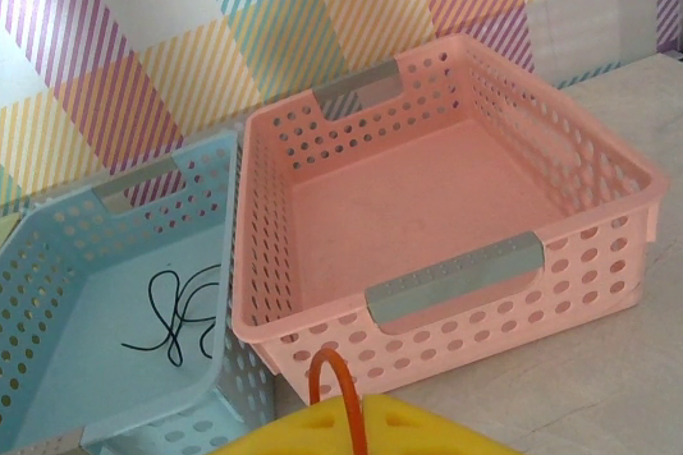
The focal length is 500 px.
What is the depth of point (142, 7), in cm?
42.8
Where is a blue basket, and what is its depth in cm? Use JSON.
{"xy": [65, 416], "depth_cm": 34.6}
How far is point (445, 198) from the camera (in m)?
0.397
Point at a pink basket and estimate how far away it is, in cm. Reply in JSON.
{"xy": [440, 228], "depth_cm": 37.2}
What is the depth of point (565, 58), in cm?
50.1
